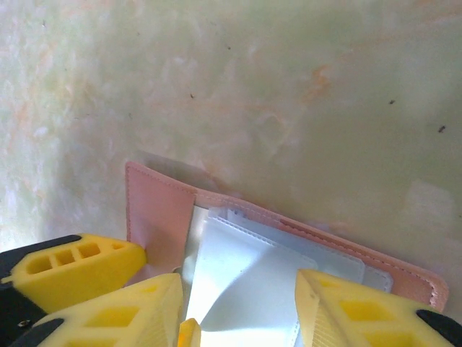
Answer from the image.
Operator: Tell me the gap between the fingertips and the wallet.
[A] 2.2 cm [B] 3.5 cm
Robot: B
